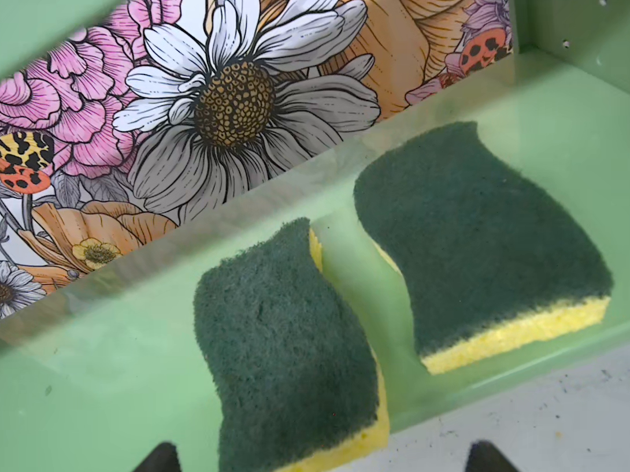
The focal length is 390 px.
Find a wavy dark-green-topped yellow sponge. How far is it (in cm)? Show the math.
Location: (504, 271)
Edge pixels: (402, 275), (561, 206)
Span in pixels = sqrt((561 - 402)^2 + (275 - 206)^2) = 173 px
Actual span ≈ 6.5 cm
Distance = focal length * actual span / span in pixels = 390 * 6.5 / 173 = 14.7 cm
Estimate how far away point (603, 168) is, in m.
0.18
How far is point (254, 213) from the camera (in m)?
0.28
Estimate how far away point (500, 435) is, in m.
0.24
